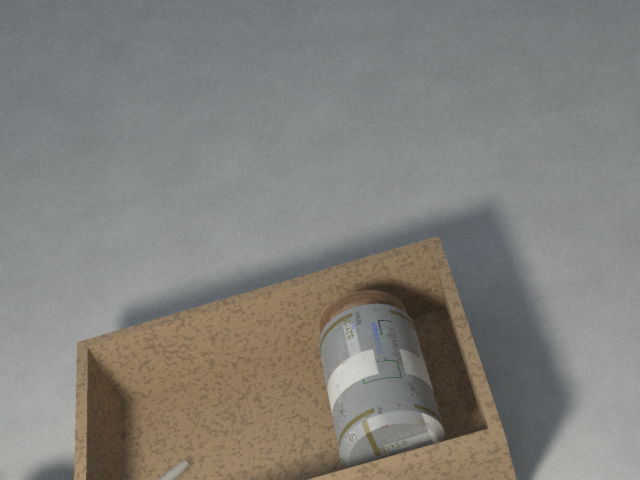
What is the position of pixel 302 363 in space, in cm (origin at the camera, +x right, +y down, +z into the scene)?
(-1.4, 10.1, 94.0)

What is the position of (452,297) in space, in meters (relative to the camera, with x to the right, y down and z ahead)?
(0.098, 0.042, 0.850)

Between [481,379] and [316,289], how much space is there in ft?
0.568

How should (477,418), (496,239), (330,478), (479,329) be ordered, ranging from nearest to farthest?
(330,478) → (477,418) → (479,329) → (496,239)

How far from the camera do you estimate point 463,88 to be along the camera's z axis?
1.148m

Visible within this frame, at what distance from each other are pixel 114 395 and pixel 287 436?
157 millimetres

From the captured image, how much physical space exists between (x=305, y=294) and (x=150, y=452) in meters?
0.176

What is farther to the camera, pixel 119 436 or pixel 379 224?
pixel 379 224

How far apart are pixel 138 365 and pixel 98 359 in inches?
1.29

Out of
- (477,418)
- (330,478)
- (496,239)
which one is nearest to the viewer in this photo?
(330,478)

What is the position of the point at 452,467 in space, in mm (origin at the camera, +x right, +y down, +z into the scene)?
(88, 151, 766)

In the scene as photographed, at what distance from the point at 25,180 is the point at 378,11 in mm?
430

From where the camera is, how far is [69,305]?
1070 mm

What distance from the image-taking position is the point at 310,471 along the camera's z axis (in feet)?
2.826

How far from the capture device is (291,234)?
3.478ft

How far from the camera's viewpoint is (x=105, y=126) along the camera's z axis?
1.266 m

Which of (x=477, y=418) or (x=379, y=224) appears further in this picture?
(x=379, y=224)

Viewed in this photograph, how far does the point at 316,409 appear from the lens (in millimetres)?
902

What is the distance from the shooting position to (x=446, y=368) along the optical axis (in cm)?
89.7

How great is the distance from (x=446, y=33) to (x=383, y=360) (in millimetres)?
512

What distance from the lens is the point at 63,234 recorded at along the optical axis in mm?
1149

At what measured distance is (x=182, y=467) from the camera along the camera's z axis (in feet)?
2.910
